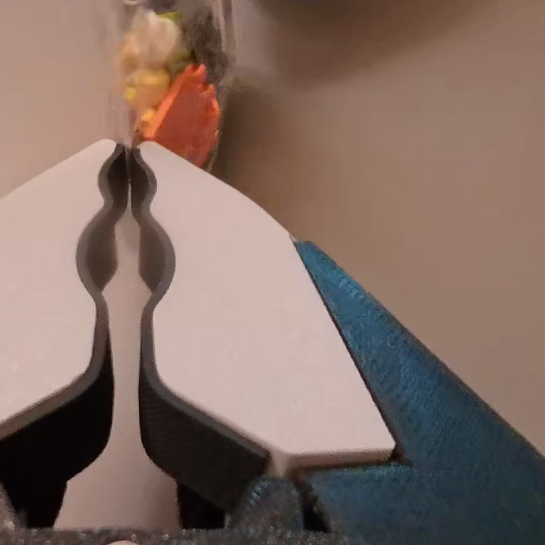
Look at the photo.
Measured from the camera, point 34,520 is 16 cm away.
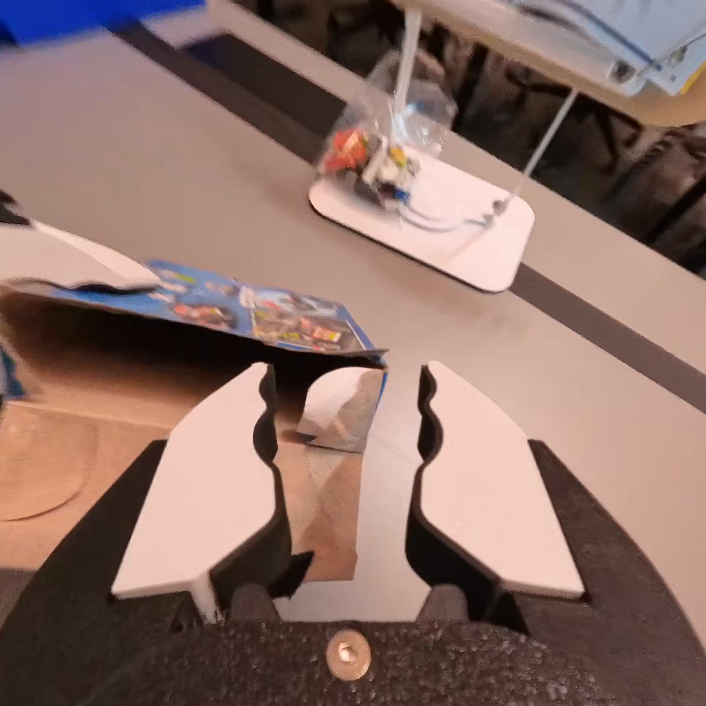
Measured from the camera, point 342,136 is 41 cm away.
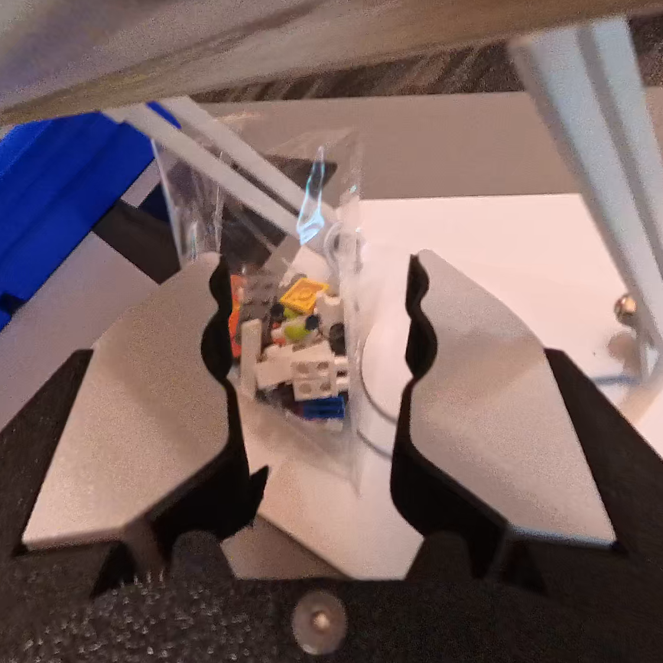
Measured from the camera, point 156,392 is 8 cm away.
